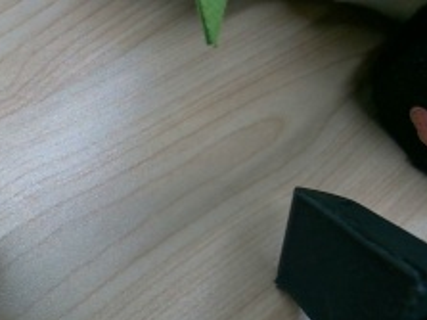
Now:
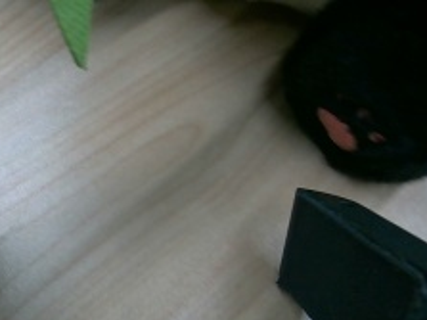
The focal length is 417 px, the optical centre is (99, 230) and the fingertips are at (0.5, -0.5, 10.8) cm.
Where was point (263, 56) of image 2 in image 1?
[346, 56]
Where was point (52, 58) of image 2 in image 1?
[139, 47]
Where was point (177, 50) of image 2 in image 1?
[260, 47]
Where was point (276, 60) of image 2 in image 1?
[360, 61]
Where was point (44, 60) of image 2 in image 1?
[132, 48]
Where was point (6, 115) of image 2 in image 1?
[96, 97]
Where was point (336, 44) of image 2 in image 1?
out of view
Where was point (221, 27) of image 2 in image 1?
[303, 27]
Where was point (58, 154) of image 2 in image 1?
[146, 137]
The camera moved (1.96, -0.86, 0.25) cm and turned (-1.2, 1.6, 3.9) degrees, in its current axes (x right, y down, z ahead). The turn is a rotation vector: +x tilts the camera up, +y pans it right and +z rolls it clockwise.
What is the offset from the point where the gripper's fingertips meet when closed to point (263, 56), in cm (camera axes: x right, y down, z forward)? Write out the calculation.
Same point in image 1: (346, 56)
Lens distortion: small
Without the rotation = (346, 56) rotated by (1.2, -1.6, -3.9) degrees = (320, 33)
Shift in x = 320 - 263 = 57 px
Pixels from centre = 320 - 99 = 221 px
Depth = (focal length · move right - pixels from centre · move ahead) / shift = (417 · 1.96 - 221 · 0.25) / 57 = (817.32 - 55.25) / 57 = 762.07 / 57 = 13.4 cm
Right of the camera = (x - centre x) · depth / focal length = (263 - 99) · 13.4 / 417 = 5.3 cm
Down from the camera = (y - centre y) · depth / focal length = (56 - 230) · 13.4 / 417 = -5.6 cm
From the fingertips = (right, down, depth) - fingertips = (5.3, -5.6, 13.4) - (0.5, -0.5, 10.8) = (4.8, -5.1, 2.6) cm
Between the fingers? no
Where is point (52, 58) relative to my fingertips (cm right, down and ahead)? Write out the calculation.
Same point in image 1: (139, 47)
Lens distortion: small
Without the rotation = (139, 47) rotated by (1.2, -1.6, -3.9) degrees = (115, 35)
Shift in x = 115 - 52 = 63 px
Pixels from centre = 115 - 99 = 16 px
Depth = (focal length · move right - pixels from centre · move ahead) / shift = (417 · 1.96 - 16 · 0.25) / 63 = (817.32 - 4) / 63 = 813.32 / 63 = 12.9 cm
Right of the camera = (x - centre x) · depth / focal length = (52 - 99) · 12.9 / 417 = -1.5 cm
Down from the camera = (y - centre y) · depth / focal length = (58 - 230) · 12.9 / 417 = -5.3 cm
From the fingertips = (right, down, depth) - fingertips = (-1.5, -5.3, 12.9) - (0.5, -0.5, 10.8) = (-2.0, -4.8, 2.1) cm
Between the fingers? no
